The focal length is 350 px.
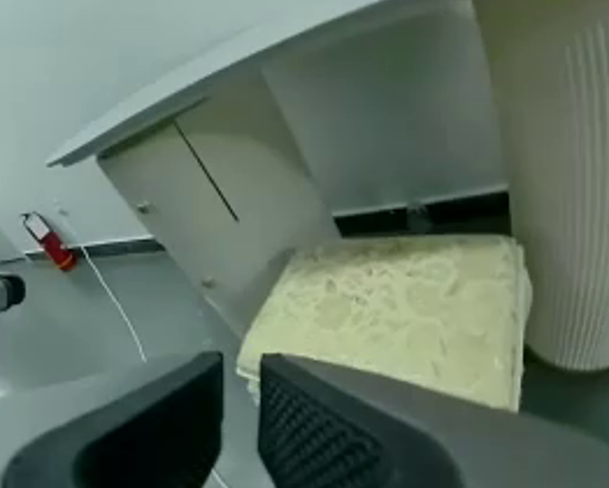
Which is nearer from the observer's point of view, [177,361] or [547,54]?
[177,361]

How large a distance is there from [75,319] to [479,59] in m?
1.886

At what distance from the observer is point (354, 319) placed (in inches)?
18.00

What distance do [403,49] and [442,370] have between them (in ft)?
2.275

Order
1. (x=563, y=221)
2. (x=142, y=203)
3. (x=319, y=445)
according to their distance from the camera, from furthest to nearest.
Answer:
(x=142, y=203) > (x=563, y=221) > (x=319, y=445)

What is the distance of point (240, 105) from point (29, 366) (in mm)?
1642

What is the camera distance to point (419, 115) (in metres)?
0.854

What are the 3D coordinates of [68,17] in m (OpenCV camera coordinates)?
(-0.755, -0.736, 0.830)

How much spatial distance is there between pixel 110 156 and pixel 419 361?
55.6cm

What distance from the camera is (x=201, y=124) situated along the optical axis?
53.6 cm

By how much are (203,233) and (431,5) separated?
1.707 feet

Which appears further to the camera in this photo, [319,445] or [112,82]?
[112,82]

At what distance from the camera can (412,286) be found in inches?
18.00

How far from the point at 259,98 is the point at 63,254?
185.3cm

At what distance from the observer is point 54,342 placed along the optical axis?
141.2 centimetres

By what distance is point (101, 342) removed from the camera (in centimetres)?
132.5

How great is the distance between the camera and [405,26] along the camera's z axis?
2.303ft

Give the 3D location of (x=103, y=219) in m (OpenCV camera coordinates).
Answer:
(-1.002, -0.103, 1.570)

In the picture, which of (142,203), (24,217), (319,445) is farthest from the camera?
(24,217)

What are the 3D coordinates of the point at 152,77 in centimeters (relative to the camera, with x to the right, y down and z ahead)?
(-47.4, -52.6, 95.8)

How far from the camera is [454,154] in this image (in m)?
0.914

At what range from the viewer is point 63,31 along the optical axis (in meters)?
0.871

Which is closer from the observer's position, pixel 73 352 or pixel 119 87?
pixel 119 87
